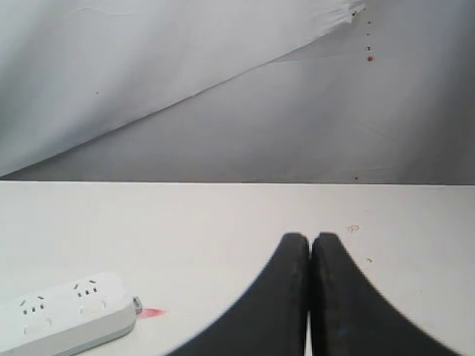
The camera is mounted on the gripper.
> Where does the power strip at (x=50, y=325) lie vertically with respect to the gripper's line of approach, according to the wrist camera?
You need 19.0cm down.
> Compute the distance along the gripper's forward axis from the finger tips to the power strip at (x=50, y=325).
The power strip at (x=50, y=325): 22.3cm.
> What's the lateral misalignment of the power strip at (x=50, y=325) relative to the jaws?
For the power strip at (x=50, y=325): 20.2cm left.
